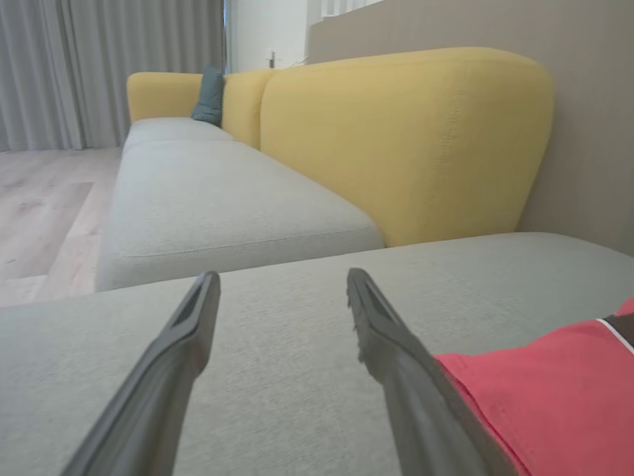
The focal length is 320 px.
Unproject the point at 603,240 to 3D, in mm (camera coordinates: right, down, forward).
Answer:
(578, 7, 692)

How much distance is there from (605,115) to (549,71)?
15.4 cm

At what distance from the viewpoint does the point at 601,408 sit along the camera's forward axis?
21.1 centimetres

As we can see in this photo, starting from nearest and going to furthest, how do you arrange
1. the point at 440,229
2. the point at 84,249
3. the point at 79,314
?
the point at 79,314
the point at 440,229
the point at 84,249

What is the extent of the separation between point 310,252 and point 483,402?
0.436 m

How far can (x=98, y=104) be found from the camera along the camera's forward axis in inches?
115.46

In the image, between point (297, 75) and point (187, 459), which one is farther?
point (297, 75)

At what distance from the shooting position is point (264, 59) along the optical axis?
2.285 metres

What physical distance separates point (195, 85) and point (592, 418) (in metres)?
2.786

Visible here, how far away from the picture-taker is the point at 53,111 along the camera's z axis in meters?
2.750

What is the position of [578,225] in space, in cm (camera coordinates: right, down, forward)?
(55.1, -2.7, 72.7)

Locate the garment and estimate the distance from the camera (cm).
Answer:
[586, 383], 22.9 cm

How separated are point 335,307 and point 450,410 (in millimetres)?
273

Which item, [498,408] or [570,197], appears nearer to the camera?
[498,408]

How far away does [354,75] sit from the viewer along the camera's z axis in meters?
0.861

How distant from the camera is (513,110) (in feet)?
2.109

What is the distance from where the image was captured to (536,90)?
0.661 m

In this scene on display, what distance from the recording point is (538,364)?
0.245 m
